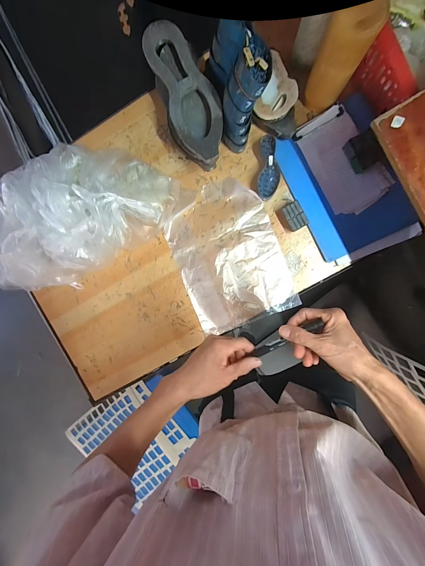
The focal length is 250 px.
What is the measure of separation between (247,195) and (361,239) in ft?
0.952

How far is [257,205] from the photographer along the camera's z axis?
0.611 m

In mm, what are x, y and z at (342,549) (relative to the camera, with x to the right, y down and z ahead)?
(100, 205, 194)

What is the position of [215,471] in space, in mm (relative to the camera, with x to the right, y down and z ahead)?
(3, 206, 276)

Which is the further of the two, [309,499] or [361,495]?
[361,495]

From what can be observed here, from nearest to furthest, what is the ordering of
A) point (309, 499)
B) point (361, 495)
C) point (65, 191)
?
point (309, 499)
point (361, 495)
point (65, 191)

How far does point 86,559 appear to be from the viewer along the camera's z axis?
0.230m

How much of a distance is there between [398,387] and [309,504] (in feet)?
0.618

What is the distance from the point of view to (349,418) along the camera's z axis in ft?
1.820

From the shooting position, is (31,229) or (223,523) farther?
(31,229)

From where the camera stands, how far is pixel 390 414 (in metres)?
0.336

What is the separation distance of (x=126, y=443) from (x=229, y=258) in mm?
423

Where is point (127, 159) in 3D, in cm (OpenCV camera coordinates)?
(-19.9, -28.9, 59.0)

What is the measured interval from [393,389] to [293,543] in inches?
8.71

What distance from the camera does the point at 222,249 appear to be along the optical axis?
2.040 ft

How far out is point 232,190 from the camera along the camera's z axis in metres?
0.614

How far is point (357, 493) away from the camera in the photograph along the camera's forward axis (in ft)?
0.952

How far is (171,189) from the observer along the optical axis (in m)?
0.606

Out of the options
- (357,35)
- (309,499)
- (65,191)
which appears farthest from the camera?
(65,191)

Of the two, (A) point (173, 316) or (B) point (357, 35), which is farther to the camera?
(A) point (173, 316)

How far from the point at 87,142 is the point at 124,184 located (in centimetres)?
14.8

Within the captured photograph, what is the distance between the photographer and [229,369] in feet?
1.256

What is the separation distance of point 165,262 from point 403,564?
0.589 metres
